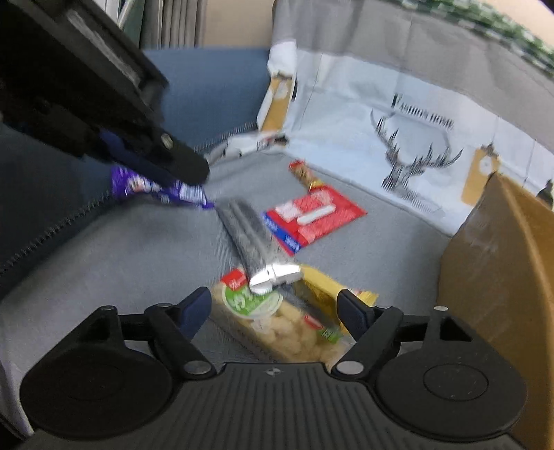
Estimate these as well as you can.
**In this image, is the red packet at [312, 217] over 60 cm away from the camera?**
No.

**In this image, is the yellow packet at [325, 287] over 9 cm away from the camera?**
Yes.

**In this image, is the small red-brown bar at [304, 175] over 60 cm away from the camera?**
No.

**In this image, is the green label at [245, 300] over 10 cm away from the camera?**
Yes.

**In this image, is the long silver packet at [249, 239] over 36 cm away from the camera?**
No.

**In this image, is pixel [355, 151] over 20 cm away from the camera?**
Yes.

